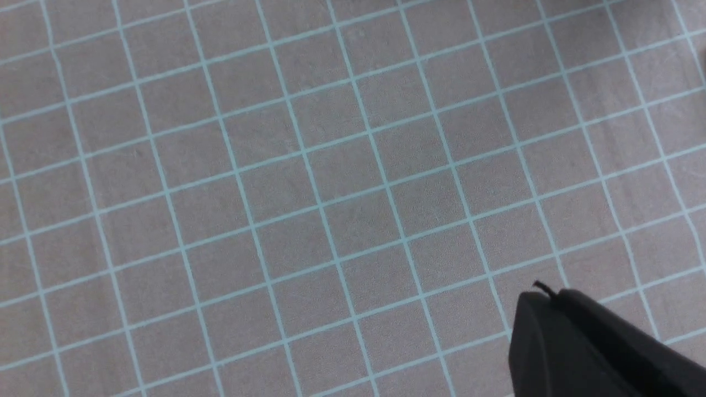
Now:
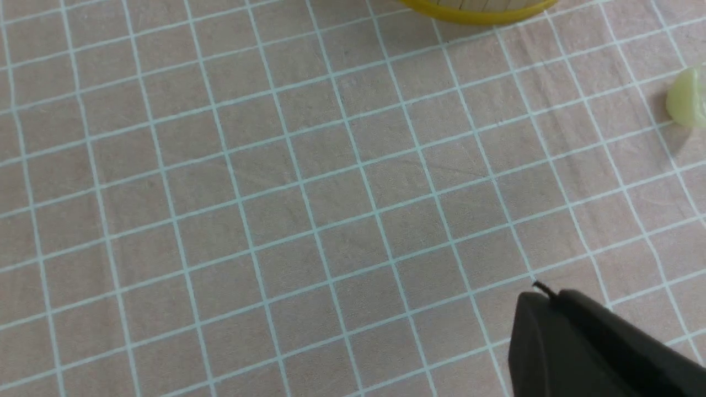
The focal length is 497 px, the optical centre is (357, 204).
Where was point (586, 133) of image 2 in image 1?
[625, 94]
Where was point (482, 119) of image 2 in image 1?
[508, 77]
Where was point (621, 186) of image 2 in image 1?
[661, 156]
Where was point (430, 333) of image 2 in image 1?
[443, 316]
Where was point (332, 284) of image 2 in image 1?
[339, 264]
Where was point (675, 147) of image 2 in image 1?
out of view
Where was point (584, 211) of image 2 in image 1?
[618, 185]
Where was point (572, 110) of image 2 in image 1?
[610, 67]
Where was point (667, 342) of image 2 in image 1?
[695, 331]
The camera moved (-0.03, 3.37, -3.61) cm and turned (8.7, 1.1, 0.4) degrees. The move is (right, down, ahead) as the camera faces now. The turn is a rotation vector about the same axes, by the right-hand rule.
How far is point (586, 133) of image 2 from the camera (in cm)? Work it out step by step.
Match in image 1: (625, 94)
Lens distortion: small
With the camera's turn undone = (625, 94) rotated by (-8.7, -1.1, -0.4) degrees = (607, 170)
Shift in y = 170 - 133 = 37 px
Pixels from centre = 170 - 204 = -34 px
Depth = (focal length × move down - pixels from centre × move ahead) / shift = (497 × 3.37 - (-34) × (-3.61)) / 37 = (1674.89 - 122.74) / 37 = 1552.15 / 37 = 42.0 cm
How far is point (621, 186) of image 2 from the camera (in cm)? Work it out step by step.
Match in image 1: (661, 156)
Lens distortion: small
With the camera's turn undone = (661, 156) rotated by (-8.7, -1.1, -0.4) degrees = (647, 230)
Shift in y = 230 - 186 = 44 px
Pixels from centre = 230 - 204 = 26 px
Depth = (focal length × move down - pixels from centre × move ahead) / shift = (497 × 3.37 - 26 × (-3.61)) / 44 = (1674.89 - (-93.86)) / 44 = 1768.75 / 44 = 40.2 cm
